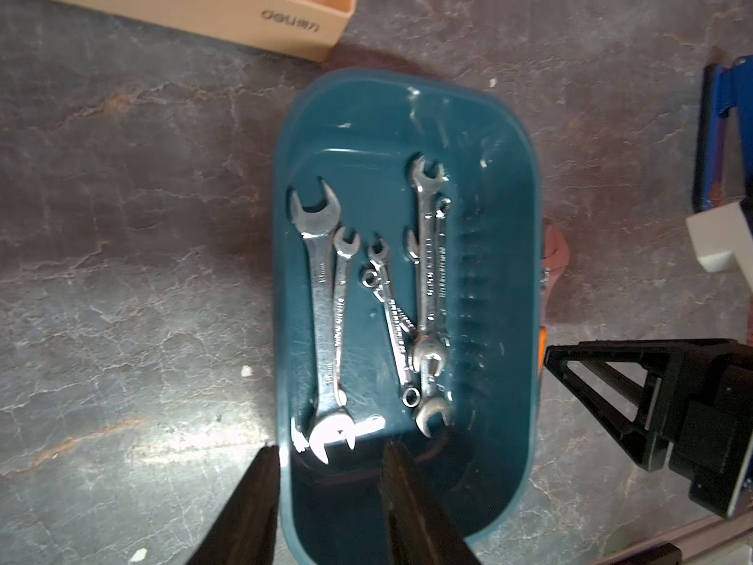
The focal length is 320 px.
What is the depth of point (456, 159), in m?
0.230
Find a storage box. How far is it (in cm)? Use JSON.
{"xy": [299, 28], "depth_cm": 17.7}
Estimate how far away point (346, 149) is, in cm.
21.7
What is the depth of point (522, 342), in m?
0.205
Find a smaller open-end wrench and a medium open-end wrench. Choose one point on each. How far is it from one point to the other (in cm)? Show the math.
Smaller open-end wrench: at (346, 250), depth ~ 21.7 cm
Medium open-end wrench: at (333, 422), depth ~ 21.2 cm
Gap in the image plane ~ 10.8 cm
Depth gap = 21.7 - 21.2 = 0.5 cm
Total distance = sqrt(gap in the image plane**2 + depth gap**2) = sqrt(10.8**2 + 0.5**2) = 10.8 cm
